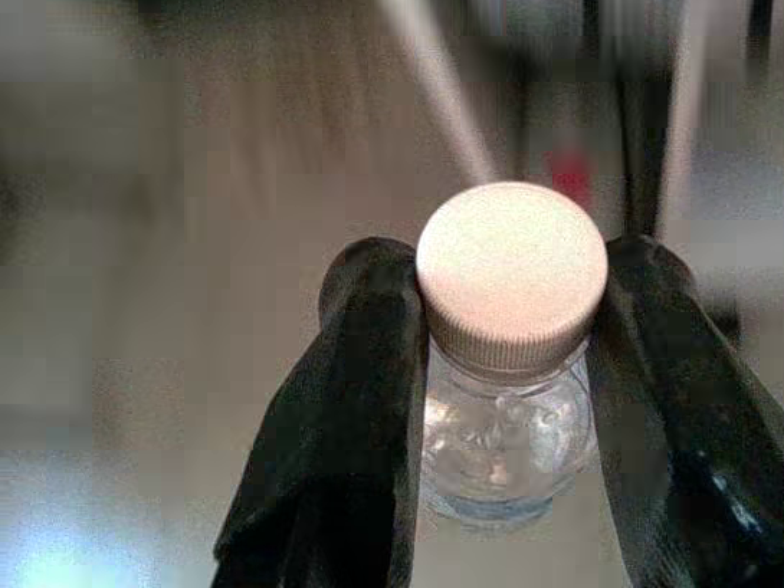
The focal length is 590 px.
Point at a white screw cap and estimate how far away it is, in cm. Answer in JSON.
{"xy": [509, 258], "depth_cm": 8.6}
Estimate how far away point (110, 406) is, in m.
0.890
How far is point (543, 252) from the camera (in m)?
0.086
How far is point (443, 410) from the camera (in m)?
0.110
